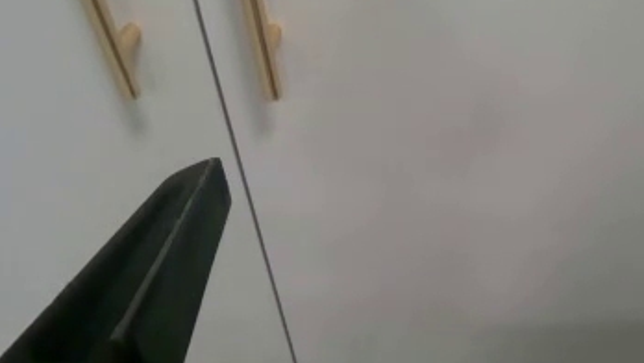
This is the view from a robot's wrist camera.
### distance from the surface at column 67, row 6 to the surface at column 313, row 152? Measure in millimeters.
Just about 154 millimeters.

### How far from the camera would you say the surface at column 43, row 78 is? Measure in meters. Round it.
The depth is 0.37 meters.

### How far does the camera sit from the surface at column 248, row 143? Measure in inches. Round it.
It's roughly 15 inches from the lens.

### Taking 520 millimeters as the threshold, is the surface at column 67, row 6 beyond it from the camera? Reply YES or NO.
NO

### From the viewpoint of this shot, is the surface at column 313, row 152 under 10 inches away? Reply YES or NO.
NO

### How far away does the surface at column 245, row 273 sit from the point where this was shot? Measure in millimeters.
The camera is 484 millimeters from the surface at column 245, row 273.

